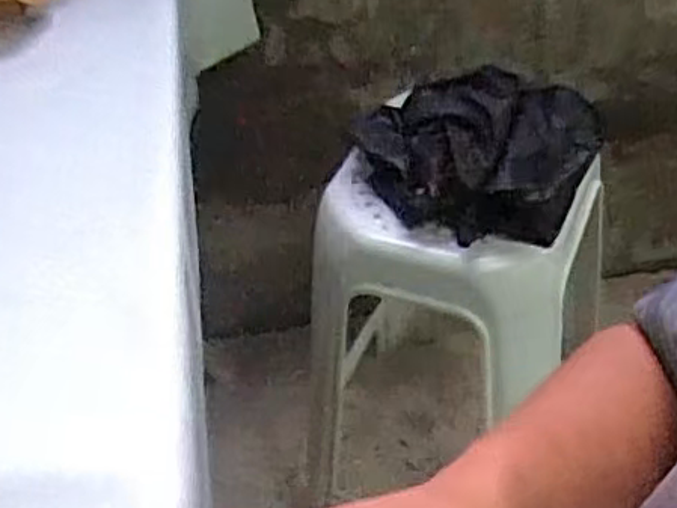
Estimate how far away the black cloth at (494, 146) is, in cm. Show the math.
Edge pixels: (355, 142), (603, 142)
True size ≈ 25.1 cm
Apparent size = 603 − 355 = 248 px
Focal length ≈ 880 px
Depth = focal length × true size ÷ apparent size = 880 × 25.1 ÷ 248 = 89.1 cm
